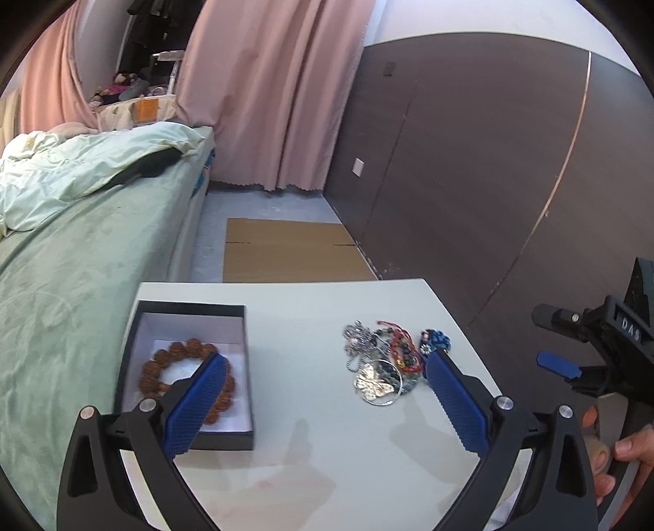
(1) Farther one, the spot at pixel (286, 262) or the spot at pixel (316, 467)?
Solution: spot at pixel (286, 262)
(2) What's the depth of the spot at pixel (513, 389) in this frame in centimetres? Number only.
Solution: 51.6
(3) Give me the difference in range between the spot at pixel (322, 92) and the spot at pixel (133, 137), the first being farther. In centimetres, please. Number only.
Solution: 75.5
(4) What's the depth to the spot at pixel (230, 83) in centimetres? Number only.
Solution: 104.1
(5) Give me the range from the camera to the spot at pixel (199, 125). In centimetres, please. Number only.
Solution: 111.6
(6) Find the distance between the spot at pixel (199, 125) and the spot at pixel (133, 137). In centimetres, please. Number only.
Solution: 79.7
